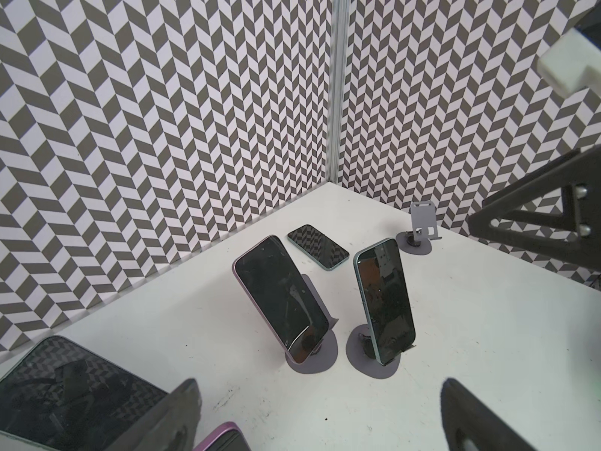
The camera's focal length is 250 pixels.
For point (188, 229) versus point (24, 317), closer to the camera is point (24, 317).
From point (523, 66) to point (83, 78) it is 73.5 cm.
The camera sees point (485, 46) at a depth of 51.4 cm.
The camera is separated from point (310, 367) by 36.2 cm.
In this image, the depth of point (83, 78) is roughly 38.1 cm.
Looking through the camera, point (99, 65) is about 38.8 cm away.
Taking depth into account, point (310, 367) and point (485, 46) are 66.1 cm apart.
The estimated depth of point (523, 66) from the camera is 48.6 cm.
